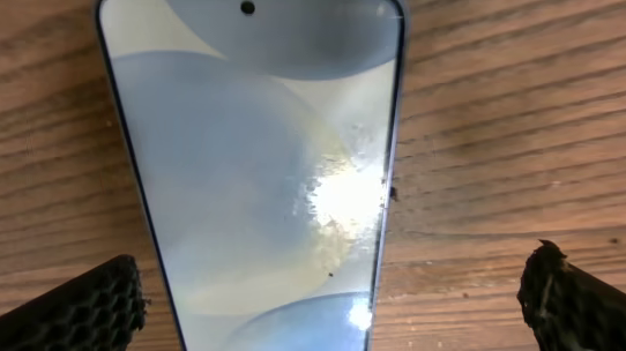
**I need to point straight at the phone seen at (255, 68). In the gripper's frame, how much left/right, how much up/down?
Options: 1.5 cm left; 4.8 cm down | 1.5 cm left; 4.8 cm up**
1.5 cm left; 4.8 cm up

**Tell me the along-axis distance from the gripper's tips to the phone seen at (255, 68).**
2.0 cm.

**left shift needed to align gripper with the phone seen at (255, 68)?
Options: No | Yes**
Yes

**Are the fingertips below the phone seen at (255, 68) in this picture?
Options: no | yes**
yes

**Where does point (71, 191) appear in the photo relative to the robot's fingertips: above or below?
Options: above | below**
above

